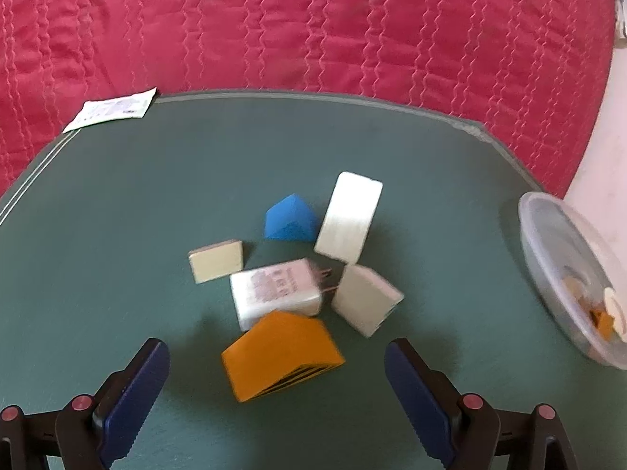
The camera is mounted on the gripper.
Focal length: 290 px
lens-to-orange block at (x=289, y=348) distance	0.13 metres
